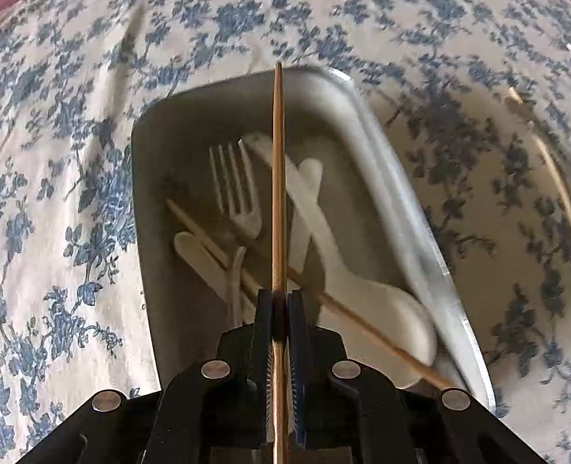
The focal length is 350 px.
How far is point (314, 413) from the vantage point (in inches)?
2.87

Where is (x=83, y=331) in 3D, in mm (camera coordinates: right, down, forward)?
(-117, 60, 177)

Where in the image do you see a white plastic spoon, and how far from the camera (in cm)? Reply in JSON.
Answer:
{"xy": [373, 311], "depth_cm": 17.1}

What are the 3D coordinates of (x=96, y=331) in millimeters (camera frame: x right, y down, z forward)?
(-108, 59, 177)

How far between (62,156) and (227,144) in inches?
5.43

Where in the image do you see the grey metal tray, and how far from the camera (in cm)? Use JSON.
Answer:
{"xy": [418, 225], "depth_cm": 14.5}

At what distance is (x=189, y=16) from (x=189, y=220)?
229 millimetres

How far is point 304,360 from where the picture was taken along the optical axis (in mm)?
87

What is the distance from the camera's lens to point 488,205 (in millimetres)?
205

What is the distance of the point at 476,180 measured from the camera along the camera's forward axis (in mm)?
213

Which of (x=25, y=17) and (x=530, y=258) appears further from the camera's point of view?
(x=25, y=17)

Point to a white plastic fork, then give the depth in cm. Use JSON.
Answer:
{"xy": [236, 191], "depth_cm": 19.8}

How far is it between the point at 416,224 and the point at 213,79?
0.625 ft

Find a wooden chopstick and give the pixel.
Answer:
(278,191)

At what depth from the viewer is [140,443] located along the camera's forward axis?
6.7 centimetres

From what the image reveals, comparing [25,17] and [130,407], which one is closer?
[130,407]

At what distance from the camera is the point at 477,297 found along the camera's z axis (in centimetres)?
18.2

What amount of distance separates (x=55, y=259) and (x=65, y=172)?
0.069 metres

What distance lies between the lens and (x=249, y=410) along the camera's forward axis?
0.244 feet

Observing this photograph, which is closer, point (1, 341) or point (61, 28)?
point (1, 341)

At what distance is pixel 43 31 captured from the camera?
12.14 inches
